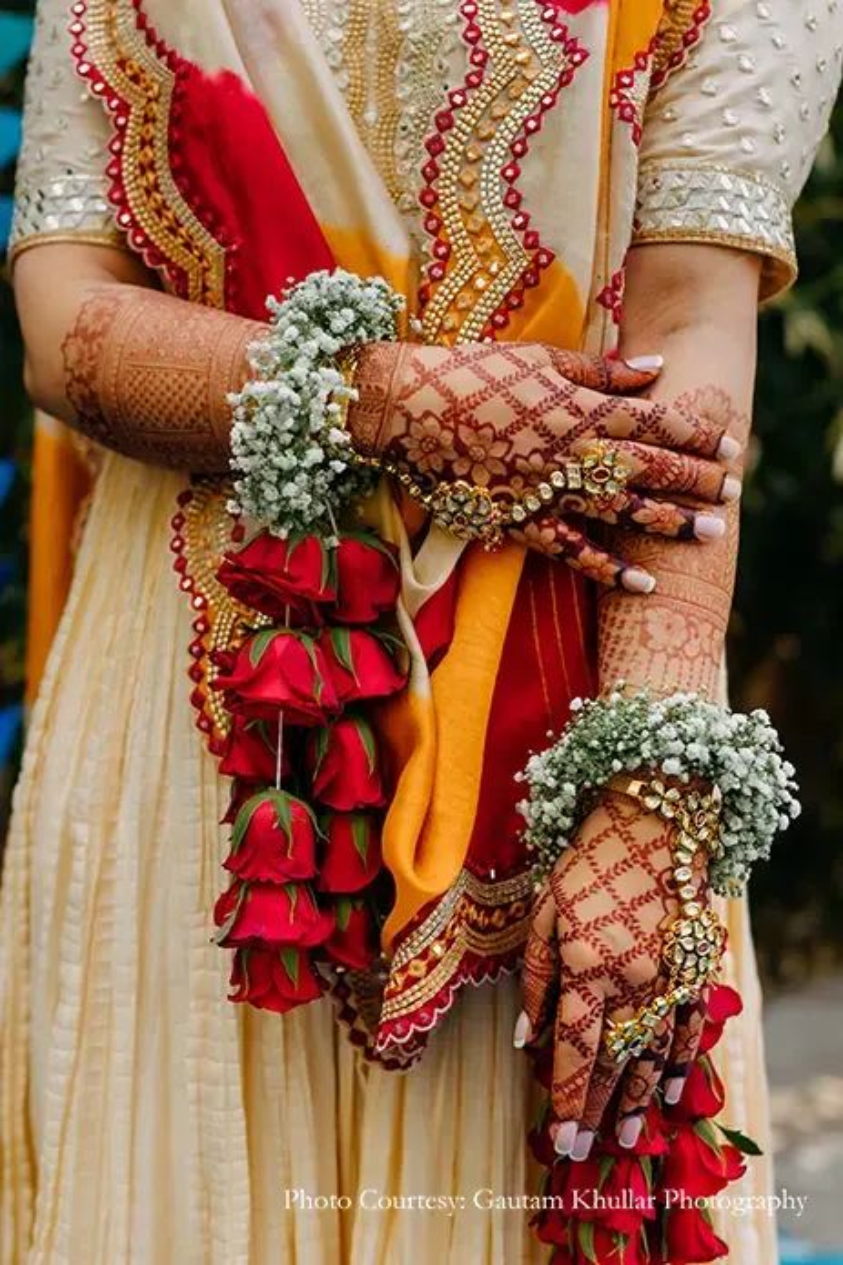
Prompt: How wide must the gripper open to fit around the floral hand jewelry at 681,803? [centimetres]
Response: 11.7 cm.

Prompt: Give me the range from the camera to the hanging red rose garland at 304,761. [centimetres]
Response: 123.6 cm.

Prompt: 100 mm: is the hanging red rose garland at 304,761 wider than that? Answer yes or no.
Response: No.

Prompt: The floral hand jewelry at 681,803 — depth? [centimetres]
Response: 117.7 cm.

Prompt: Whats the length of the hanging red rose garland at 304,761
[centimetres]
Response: 21.0 cm.

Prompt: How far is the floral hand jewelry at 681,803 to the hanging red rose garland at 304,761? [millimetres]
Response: 176 mm.

